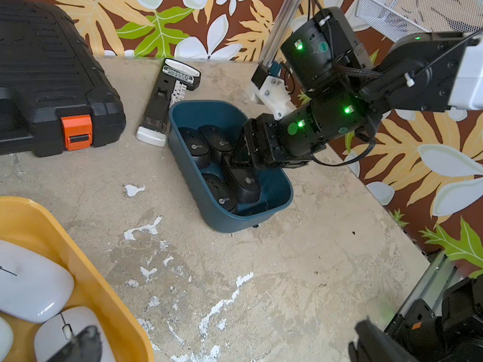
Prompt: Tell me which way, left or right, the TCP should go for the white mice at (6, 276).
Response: left

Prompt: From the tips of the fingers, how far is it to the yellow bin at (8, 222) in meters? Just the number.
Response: 0.308

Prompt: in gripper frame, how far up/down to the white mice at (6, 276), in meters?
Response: down 0.099

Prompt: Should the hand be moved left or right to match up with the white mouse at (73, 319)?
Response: left

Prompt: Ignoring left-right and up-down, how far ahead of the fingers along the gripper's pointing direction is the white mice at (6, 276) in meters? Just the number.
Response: 0.133

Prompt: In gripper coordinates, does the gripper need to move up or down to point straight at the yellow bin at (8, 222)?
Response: down

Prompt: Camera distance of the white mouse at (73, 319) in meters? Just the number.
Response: 0.267

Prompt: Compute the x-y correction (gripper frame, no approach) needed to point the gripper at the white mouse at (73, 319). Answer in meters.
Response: left 0.163; down 0.142

